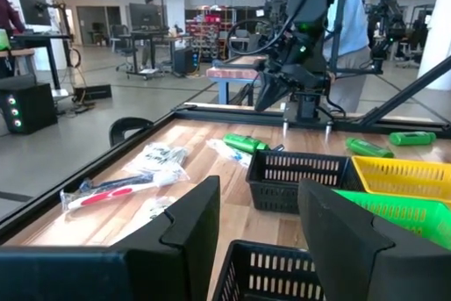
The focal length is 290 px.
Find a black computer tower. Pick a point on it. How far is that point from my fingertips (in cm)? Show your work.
Where the fingertips would meet: at (260, 196), depth ≈ 11.0 cm
Black computer tower: at (26, 103), depth ≈ 279.9 cm
Forward = object depth - fingertip depth = 279.9 - 11.0 = 268.9 cm
Right of the fingertips ≈ -206.8 cm
Down from the fingertips ≈ -45.2 cm
Straight-line distance = √(forward² + right² + down²) = √(268.9² + (-206.8)² + (-45.2)²) = 342.2 cm
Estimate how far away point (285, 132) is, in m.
0.697
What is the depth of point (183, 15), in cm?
441.2
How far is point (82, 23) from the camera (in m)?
4.271
